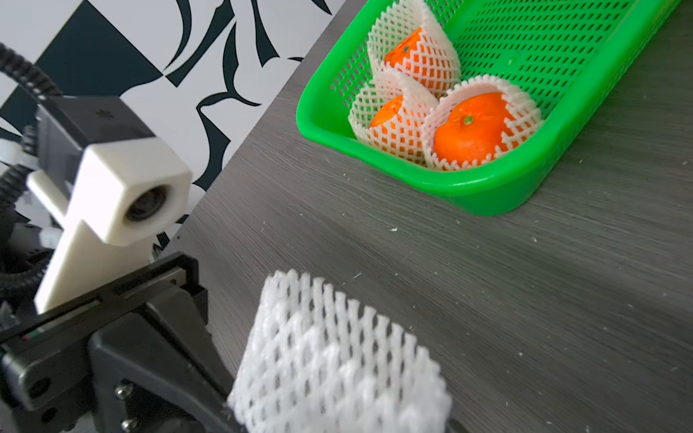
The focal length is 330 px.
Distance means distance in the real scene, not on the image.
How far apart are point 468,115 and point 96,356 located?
0.261 m

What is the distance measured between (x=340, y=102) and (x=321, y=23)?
0.436 meters

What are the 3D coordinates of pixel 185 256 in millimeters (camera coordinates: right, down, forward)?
(-97, 23, 191)

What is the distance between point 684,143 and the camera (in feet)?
0.828

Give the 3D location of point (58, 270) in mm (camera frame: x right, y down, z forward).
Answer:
(-120, 21, 126)

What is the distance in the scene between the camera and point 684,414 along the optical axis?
0.185 m

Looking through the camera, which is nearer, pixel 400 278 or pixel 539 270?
pixel 539 270

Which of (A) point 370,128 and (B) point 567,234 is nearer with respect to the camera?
(B) point 567,234

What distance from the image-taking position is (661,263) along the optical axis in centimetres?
22.4

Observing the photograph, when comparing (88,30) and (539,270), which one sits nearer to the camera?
(539,270)

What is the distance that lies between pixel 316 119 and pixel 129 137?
10.09 inches

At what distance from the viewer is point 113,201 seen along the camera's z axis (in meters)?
0.104

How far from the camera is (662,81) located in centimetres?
28.2

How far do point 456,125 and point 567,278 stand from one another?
12.7cm

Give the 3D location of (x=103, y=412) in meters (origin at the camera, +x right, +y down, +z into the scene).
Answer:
(-0.113, 0.085, 0.139)

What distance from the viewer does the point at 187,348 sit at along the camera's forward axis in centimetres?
14.3

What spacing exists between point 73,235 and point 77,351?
1.91 inches

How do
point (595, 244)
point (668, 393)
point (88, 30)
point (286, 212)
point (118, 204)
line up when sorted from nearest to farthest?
point (118, 204) → point (668, 393) → point (595, 244) → point (286, 212) → point (88, 30)

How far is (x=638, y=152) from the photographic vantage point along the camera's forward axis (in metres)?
0.264

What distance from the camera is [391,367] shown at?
0.321 feet

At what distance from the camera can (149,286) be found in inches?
6.43

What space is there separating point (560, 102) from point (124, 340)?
0.810ft

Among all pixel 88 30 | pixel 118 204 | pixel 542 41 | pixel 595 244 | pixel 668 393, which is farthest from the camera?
pixel 88 30
